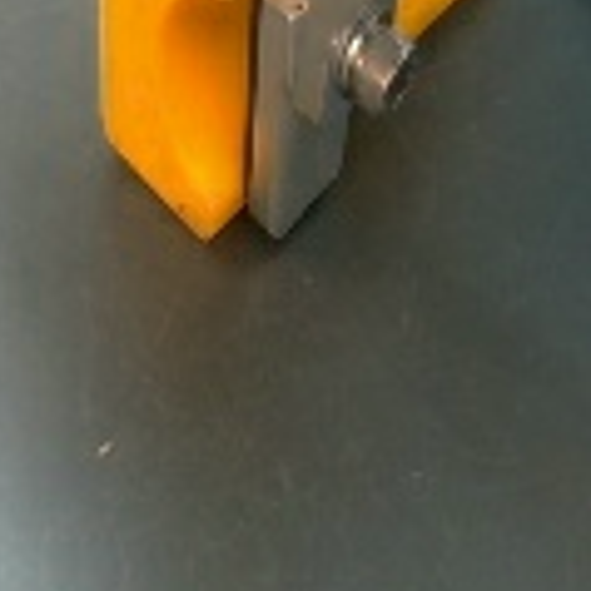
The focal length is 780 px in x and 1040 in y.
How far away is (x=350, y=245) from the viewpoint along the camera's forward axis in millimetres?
145

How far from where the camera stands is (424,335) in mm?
138

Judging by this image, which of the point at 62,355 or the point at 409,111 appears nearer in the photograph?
the point at 62,355

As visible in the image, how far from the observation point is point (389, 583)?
116mm

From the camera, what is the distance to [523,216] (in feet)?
0.512

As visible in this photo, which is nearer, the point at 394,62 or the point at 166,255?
the point at 394,62

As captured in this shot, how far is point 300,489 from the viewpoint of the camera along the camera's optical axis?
4.76 inches

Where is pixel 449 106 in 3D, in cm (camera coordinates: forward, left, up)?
(16.8, -3.2, 3.0)

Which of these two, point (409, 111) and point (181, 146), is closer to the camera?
point (181, 146)

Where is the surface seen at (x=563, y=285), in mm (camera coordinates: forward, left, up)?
(149, -48, 1)

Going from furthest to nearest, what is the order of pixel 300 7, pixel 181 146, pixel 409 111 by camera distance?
pixel 409 111, pixel 181 146, pixel 300 7

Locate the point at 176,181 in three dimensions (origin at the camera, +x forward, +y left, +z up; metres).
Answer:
(0.134, 0.021, 0.015)

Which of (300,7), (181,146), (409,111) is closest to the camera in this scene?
(300,7)

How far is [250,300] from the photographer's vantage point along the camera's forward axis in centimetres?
13.6

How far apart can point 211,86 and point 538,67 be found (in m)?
0.085

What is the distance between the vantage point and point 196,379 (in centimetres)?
12.6

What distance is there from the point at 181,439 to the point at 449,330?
5.0 cm

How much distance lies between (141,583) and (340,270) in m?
0.056

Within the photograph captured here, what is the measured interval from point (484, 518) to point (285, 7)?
0.065 meters

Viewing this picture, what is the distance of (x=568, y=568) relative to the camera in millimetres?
123

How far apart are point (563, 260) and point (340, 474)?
57 mm

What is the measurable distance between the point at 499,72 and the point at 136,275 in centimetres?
9.0

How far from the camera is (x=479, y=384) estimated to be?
0.135 meters
